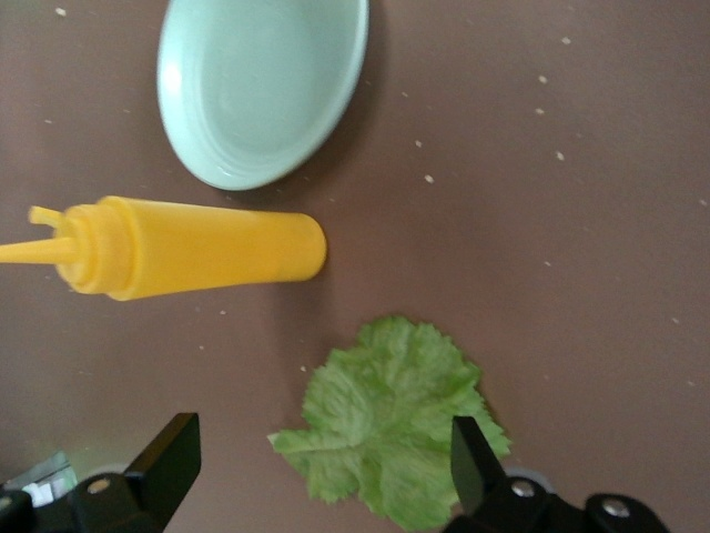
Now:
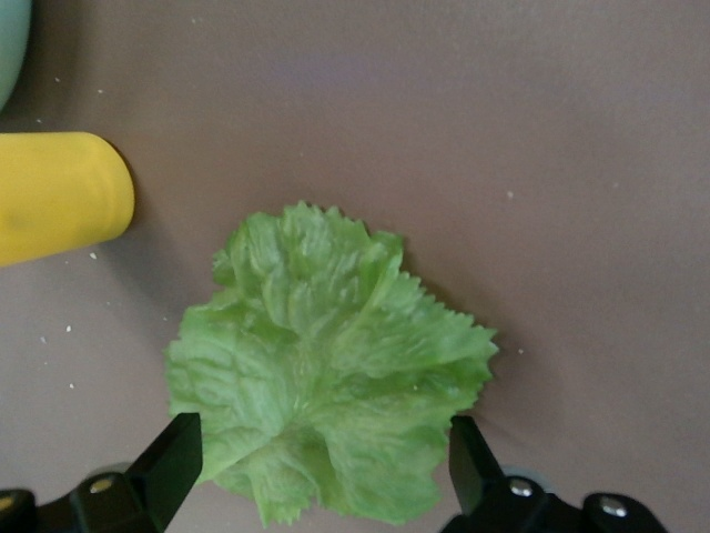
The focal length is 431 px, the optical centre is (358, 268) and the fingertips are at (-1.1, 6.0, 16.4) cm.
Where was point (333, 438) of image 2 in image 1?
[392, 463]
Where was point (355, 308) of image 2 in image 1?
[436, 395]
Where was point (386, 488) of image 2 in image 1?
[417, 503]
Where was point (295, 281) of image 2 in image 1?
[408, 365]
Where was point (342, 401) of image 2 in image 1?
[404, 444]
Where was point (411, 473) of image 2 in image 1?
[437, 501]
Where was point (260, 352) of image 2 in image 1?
[364, 393]
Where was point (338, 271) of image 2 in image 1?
[437, 372]
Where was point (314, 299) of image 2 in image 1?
[416, 380]
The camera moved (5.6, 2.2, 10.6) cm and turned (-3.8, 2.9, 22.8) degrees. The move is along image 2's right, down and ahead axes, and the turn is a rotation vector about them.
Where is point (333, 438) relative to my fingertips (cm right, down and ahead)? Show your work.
Match in image 1: (392, 463)
Lens distortion: small
Without the rotation = (392, 463) rotated by (3.8, -2.9, -22.8) degrees = (435, 406)
Shift in x = 435 − 333 = 102 px
Pixels from centre = 435 − 358 = 77 px
Depth = (focal length × move right − pixels from centre × move ahead) ÷ shift = (431 × 5.6 − 77 × 10.6) ÷ 102 = (2413.6 − 816.2) ÷ 102 = 1597.4 ÷ 102 = 15.7 cm
Right of the camera = (x − centre x) × depth ÷ focal length = (333 − 358) × 15.7 ÷ 431 = -0.9 cm
Down from the camera = (y − centre y) × depth ÷ focal length = (438 − 268) × 15.7 ÷ 431 = 6.2 cm
From the fingertips = (right, down, depth) − fingertips = (-0.9, 6.2, 15.7) − (-1.1, 6.0, 16.4) = (0.2, 0.2, -0.7) cm
Is that point where the fingertips would close? yes
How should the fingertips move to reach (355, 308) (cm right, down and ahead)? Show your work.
Match in image 1: (436, 395)
Lens distortion: small
Without the rotation = (436, 395) rotated by (3.8, -2.9, -22.8) degrees = (450, 329)
Shift in x = 450 − 355 = 95 px
Pixels from centre = 450 − 358 = 92 px
Depth = (focal length × move right − pixels from centre × move ahead) ÷ shift = (431 × 5.6 − 92 × 10.6) ÷ 95 = (2413.6 − 975.2) ÷ 95 = 1438.4 ÷ 95 = 15.1 cm
Right of the camera = (x − centre x) × depth ÷ focal length = (355 − 358) × 15.1 ÷ 431 = -0.1 cm
Down from the camera = (y − centre y) × depth ÷ focal length = (308 − 268) × 15.1 ÷ 431 = 1.4 cm
From the fingertips = (right, down, depth) − fingertips = (-0.1, 1.4, 15.1) − (-1.1, 6.0, 16.4) = (1.0, -4.6, -1.3) cm
Is that point where the fingertips would close? no
